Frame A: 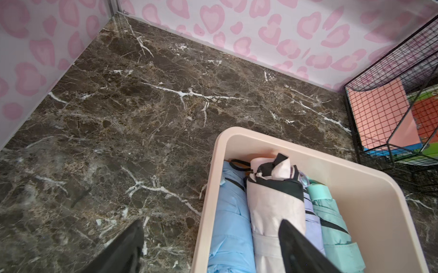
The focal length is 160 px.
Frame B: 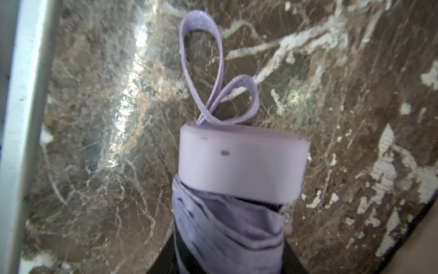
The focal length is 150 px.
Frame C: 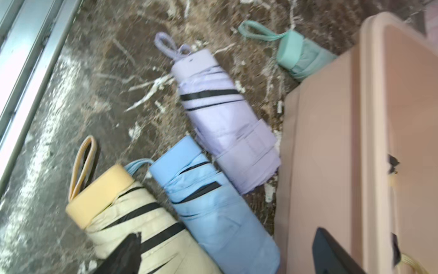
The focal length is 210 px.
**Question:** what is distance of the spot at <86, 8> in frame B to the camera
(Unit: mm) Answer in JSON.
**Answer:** {"estimate_mm": 65}

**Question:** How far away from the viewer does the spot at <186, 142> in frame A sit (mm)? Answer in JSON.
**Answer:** {"estimate_mm": 353}

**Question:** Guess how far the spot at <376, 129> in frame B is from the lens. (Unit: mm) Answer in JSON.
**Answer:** {"estimate_mm": 105}

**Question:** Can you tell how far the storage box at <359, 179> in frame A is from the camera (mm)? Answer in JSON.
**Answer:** {"estimate_mm": 276}

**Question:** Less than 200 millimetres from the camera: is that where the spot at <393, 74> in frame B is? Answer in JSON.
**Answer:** {"estimate": true}

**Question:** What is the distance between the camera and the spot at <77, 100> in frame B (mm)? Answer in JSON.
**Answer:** {"estimate_mm": 73}

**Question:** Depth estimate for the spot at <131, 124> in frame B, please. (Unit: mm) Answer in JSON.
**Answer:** {"estimate_mm": 80}

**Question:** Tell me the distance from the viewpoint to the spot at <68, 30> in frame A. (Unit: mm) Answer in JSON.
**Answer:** {"estimate_mm": 366}

